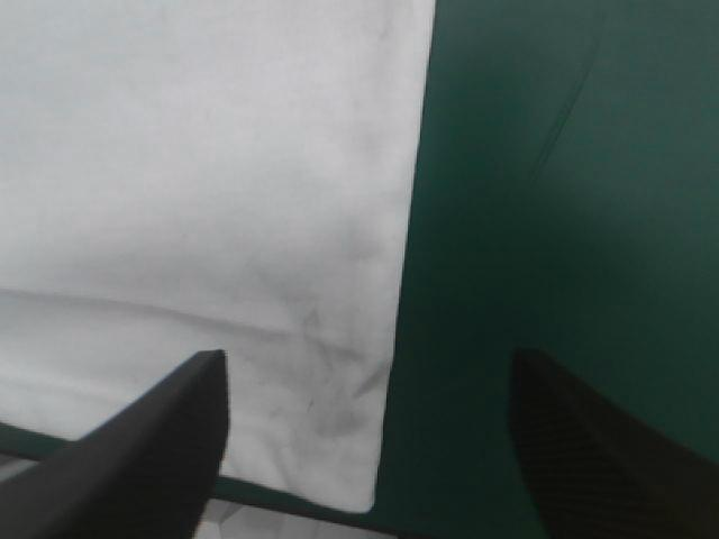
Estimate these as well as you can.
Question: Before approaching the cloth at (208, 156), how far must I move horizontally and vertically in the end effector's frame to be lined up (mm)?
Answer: 44 left, 41 up

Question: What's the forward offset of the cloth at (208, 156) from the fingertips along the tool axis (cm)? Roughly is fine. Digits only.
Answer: 5

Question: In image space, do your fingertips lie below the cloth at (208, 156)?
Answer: yes

